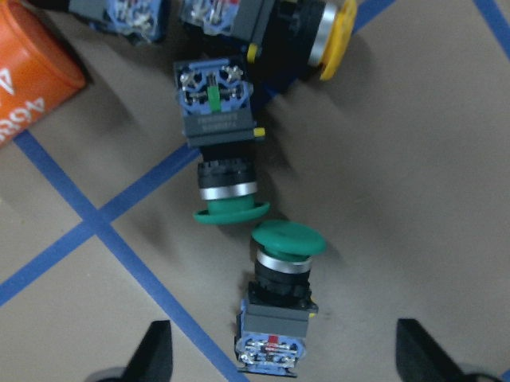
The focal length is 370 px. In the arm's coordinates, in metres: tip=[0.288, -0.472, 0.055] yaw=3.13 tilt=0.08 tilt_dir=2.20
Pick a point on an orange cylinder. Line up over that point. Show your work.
Orange cylinder: pixel (40, 76)
Where the gripper would land: (278, 296)
Error right in the image ≈ -0.101 m
Error up in the image ≈ 0.108 m
Image right, in the arm's axes = (cos(yaw), sin(yaw)) = (cos(3.13), sin(3.13)) = (-1.000, 0.012)
Image up, in the arm's axes = (-sin(yaw), cos(yaw)) = (-0.012, -1.000)
Move = error right × image right + error up × image up = -0.101 × (-1.000, 0.012) + 0.108 × (-0.012, -1.000) = (0.100, -0.109) m
Target = tip + move = (0.288, -0.472) + (0.100, -0.109) = (0.388, -0.581) m
Length of the move = √(0.100² + (-0.109)²) = 0.148 m
Lined up to begin with (within 0.02 m)? 0.148 ≥ 0.02, so no
